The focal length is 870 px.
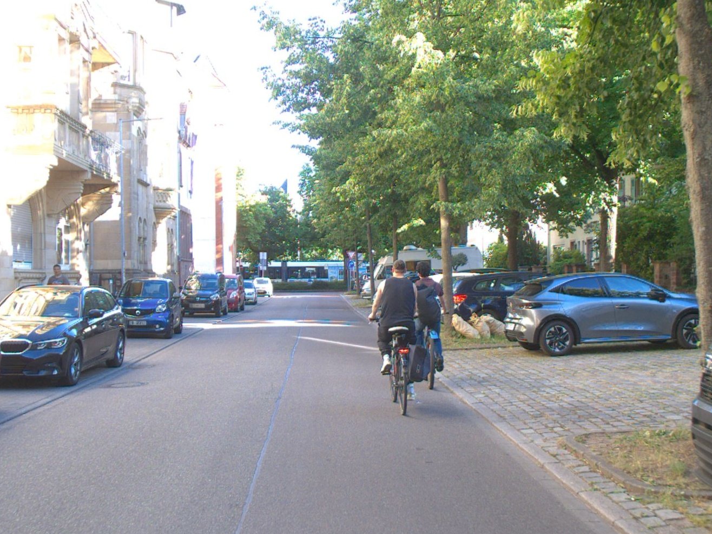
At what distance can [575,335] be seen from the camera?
52.8ft

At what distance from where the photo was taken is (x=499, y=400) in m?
11.2

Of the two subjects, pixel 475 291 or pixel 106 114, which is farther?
pixel 106 114

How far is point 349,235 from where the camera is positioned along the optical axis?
196 ft

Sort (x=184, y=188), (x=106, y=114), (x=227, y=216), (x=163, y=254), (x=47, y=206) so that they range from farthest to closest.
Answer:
(x=227, y=216) → (x=184, y=188) → (x=163, y=254) → (x=106, y=114) → (x=47, y=206)

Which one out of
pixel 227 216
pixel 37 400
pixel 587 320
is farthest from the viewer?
pixel 227 216

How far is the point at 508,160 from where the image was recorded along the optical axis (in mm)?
16380

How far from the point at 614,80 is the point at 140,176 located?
29.8 m

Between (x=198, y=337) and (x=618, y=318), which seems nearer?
(x=618, y=318)

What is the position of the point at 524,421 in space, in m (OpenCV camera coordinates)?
(1.83, 1.60, 9.51)

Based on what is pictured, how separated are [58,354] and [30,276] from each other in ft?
31.0

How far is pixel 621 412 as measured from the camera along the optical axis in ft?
32.0

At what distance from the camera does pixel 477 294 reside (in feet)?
70.9

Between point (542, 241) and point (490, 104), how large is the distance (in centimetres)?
5006

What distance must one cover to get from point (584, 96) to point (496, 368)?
6182 mm

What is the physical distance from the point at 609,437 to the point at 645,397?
2.67 meters

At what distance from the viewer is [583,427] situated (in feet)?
29.8

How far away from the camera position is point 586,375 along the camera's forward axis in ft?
43.3

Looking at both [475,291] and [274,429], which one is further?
[475,291]

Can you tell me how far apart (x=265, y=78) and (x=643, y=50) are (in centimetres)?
1163

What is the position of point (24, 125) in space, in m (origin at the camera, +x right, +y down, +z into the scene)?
(-7.79, -3.16, 20.36)

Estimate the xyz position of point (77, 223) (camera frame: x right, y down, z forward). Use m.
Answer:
(-8.55, -1.28, 26.63)

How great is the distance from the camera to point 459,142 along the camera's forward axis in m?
17.5
